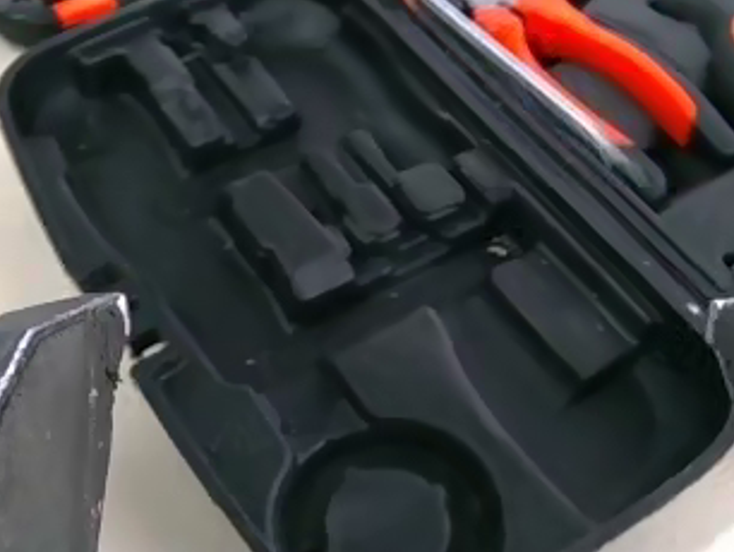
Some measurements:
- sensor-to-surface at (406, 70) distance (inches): 13.2
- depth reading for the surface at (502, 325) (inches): 11.0
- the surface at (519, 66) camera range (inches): 12.9
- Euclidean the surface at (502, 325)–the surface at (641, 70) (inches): 4.5
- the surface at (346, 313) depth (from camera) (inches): 11.3
